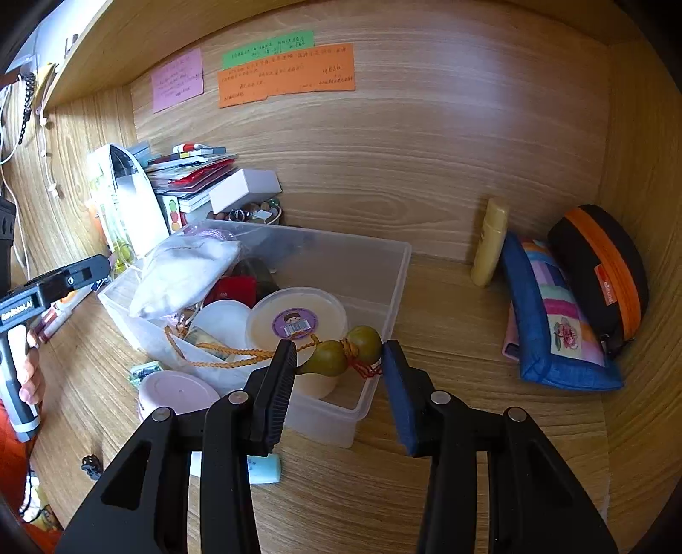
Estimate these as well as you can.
the surface at (233, 190) camera depth (inches) ... 11.8
camera depth of the surface at (327, 129) (inches) ... 11.4
real distance the surface at (237, 73) to the surface at (337, 192) (inches) ... 9.3
